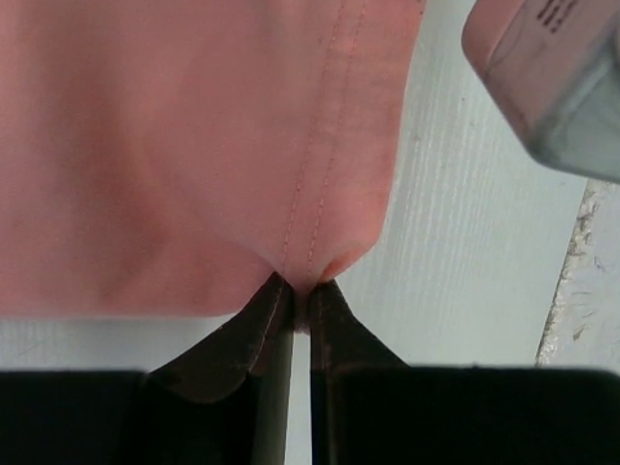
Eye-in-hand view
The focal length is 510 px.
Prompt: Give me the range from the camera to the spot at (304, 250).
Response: 17.3cm

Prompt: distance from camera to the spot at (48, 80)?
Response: 13.8cm

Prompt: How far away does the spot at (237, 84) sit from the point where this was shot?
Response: 15.5cm

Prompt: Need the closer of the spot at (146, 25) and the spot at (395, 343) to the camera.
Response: the spot at (146, 25)

